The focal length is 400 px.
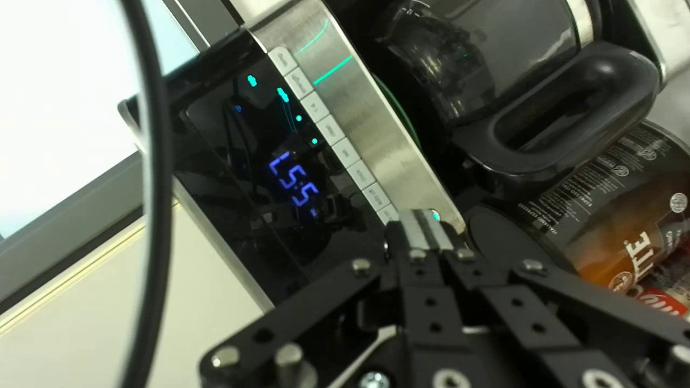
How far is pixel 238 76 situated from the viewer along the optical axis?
22.6 centimetres

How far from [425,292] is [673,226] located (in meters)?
0.369

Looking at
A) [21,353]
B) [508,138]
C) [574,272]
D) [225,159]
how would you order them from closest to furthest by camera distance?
[225,159] < [508,138] < [574,272] < [21,353]

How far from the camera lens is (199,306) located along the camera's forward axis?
516mm

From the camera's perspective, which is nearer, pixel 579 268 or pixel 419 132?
pixel 419 132

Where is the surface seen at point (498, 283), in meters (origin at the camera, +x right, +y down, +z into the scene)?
(0.043, 0.025, 0.111)

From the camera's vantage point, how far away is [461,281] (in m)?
0.116

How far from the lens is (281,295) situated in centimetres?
23.4

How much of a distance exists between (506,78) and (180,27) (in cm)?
48.9

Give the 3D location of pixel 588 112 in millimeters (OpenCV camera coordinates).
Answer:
(153, -53, 250)

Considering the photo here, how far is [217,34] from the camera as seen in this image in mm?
541

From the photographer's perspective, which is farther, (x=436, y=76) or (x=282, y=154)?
(x=436, y=76)

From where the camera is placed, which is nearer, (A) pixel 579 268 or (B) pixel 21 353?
(A) pixel 579 268

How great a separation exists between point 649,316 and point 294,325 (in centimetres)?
8.9

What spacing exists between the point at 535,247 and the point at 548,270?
0.254 meters

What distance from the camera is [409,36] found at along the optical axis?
0.283 metres

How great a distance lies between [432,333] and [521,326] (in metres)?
0.021

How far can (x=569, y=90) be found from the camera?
280mm

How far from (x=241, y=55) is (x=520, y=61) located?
190mm

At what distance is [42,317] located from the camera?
0.476m

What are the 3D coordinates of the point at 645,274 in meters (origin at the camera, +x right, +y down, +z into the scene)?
(0.276, 0.072, 0.365)

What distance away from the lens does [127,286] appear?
1.611 feet

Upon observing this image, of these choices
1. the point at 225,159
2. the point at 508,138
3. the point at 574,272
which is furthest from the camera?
the point at 574,272
